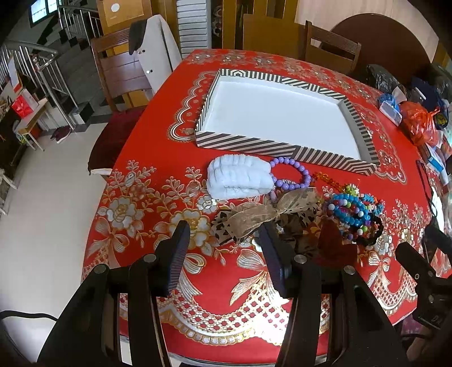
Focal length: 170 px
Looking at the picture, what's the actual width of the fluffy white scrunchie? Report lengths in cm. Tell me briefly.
Somewhere near 5.4 cm.

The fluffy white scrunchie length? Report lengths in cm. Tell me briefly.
I'd say 7.8 cm.

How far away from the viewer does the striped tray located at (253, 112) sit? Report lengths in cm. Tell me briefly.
Maybe 30.8 cm.

